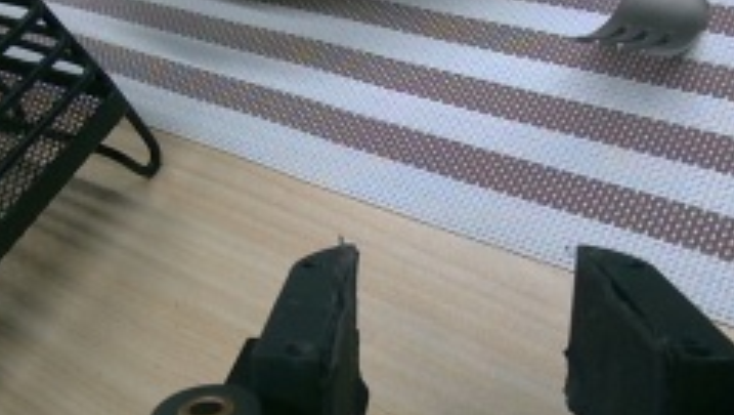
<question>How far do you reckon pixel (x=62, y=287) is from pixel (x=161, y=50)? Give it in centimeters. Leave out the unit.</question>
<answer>9.1</answer>
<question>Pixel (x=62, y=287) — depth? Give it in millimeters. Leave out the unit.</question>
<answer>184</answer>
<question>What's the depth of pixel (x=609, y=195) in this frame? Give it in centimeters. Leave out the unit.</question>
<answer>15.6</answer>
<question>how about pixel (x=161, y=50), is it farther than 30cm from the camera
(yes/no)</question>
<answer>no</answer>
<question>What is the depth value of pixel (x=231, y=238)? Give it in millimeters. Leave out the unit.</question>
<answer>179</answer>
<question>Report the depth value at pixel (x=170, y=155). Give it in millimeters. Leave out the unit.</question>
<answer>204</answer>
